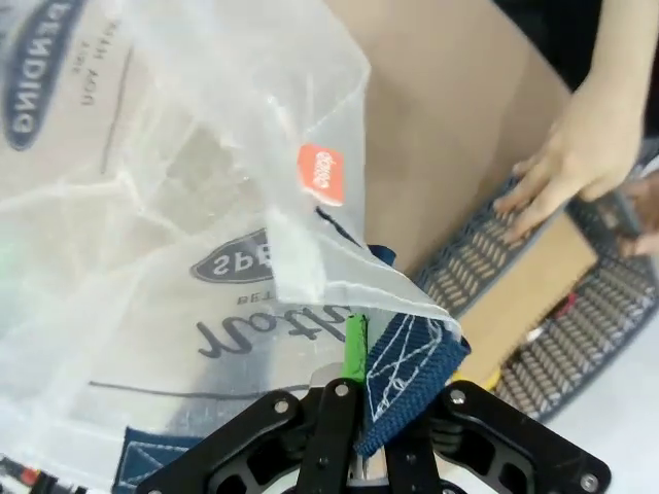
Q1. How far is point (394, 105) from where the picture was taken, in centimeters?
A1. 35.3

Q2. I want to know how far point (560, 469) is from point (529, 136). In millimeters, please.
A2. 383

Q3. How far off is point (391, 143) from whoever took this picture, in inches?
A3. 14.4

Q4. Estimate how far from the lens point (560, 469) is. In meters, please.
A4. 0.061

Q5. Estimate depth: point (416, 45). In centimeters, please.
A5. 33.2

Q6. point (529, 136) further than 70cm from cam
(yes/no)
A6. No

